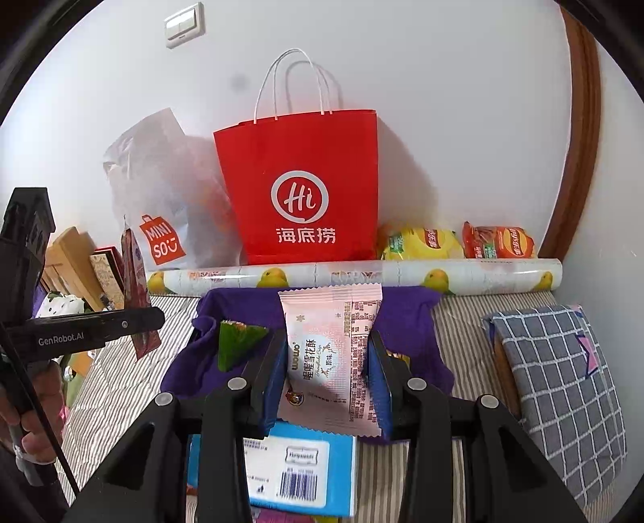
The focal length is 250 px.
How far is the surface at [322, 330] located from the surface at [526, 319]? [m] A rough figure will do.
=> 0.34 m
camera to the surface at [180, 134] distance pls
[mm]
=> 306 mm
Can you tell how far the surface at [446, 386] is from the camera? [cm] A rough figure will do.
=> 23 cm
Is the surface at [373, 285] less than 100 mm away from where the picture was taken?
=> No
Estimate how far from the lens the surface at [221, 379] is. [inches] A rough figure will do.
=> 11 in
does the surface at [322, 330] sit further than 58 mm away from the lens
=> Yes
